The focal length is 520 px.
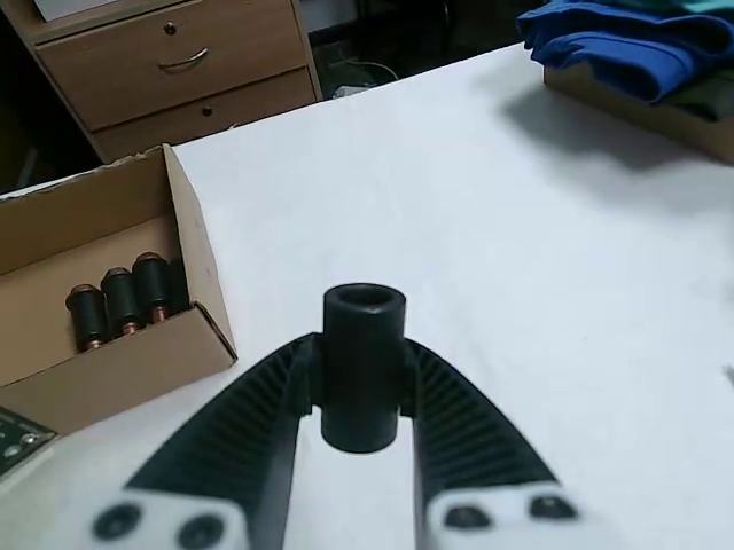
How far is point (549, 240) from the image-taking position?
0.287 meters

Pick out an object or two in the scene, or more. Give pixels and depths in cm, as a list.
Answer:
- upright sleeve (365, 315): 12.3 cm

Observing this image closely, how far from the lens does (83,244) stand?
352 mm

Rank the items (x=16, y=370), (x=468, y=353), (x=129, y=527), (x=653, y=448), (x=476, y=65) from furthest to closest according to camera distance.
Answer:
1. (x=476, y=65)
2. (x=16, y=370)
3. (x=468, y=353)
4. (x=653, y=448)
5. (x=129, y=527)

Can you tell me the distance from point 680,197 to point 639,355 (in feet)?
0.357

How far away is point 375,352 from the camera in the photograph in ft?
0.412

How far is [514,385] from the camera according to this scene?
23.7 centimetres

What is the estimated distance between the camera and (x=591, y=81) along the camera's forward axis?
13.44 inches

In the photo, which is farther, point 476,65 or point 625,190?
point 476,65

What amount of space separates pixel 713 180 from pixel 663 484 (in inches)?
7.16

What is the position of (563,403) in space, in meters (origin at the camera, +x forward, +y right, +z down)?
(0.228, 0.088, 0.059)

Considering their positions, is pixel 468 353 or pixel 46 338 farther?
pixel 46 338

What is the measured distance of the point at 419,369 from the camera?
4.91 inches

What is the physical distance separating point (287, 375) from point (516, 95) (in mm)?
324

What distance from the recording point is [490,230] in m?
0.299

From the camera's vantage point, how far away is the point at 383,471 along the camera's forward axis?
0.223 meters

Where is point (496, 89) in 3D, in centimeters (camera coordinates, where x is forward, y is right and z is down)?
(38.5, 9.9, -13.3)

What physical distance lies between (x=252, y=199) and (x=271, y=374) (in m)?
0.252
